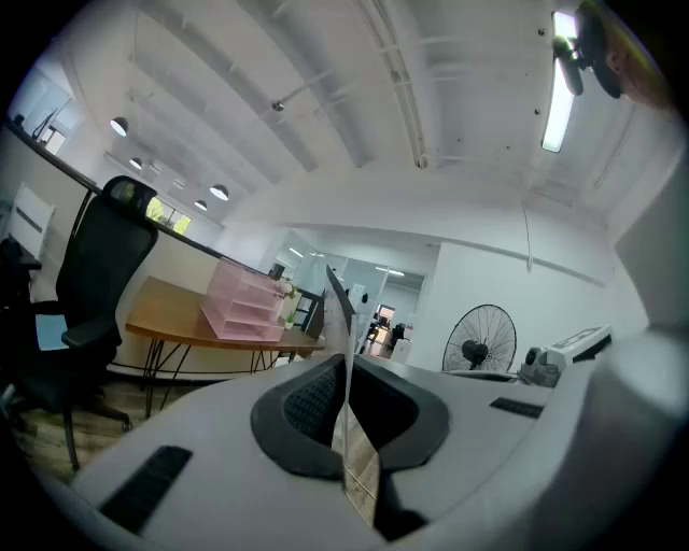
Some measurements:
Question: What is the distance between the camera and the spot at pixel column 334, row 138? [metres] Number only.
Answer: 2.36

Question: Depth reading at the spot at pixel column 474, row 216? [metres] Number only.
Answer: 1.57

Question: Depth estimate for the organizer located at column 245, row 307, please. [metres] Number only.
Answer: 0.60

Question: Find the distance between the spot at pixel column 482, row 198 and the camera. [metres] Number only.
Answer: 1.58

